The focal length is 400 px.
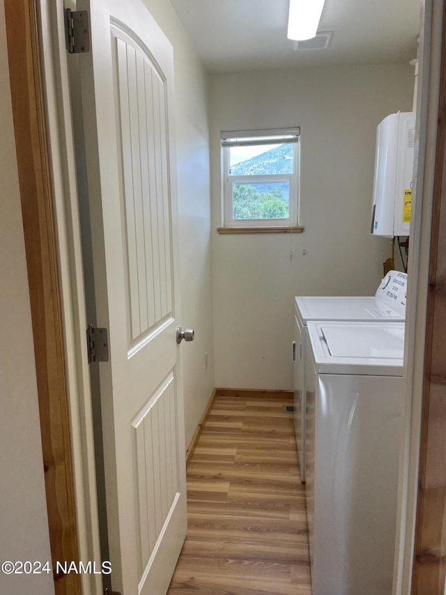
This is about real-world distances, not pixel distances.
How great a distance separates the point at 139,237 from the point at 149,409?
1.84 feet

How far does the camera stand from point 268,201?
3.10 metres

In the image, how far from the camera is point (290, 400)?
3.22 metres

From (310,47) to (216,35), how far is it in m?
0.61

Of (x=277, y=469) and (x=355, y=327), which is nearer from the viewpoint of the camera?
(x=355, y=327)

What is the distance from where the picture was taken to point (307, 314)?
85.7 inches

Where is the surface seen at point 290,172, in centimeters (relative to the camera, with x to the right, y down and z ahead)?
(52, -95, 303)

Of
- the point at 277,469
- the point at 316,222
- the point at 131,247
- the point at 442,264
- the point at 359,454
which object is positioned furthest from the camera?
the point at 316,222

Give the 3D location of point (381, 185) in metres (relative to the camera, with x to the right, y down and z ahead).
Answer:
(0.96, -0.67, 2.40)

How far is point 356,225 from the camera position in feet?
9.69

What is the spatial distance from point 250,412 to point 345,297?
112cm

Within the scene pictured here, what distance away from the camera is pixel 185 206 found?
2283 millimetres

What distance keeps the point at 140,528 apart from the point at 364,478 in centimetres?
78

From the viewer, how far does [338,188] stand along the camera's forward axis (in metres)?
2.94

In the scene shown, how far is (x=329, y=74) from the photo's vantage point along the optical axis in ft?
9.26

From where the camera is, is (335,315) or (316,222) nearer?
(335,315)

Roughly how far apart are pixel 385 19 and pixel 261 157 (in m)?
1.16

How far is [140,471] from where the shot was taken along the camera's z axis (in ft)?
4.05

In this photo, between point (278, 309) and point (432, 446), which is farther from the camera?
point (278, 309)

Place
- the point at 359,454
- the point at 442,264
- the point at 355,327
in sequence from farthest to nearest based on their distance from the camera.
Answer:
the point at 355,327 > the point at 359,454 > the point at 442,264

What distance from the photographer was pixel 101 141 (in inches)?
36.9

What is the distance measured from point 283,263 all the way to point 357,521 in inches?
78.0

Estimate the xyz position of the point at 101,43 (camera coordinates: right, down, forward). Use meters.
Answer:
(-0.28, -0.59, 0.93)
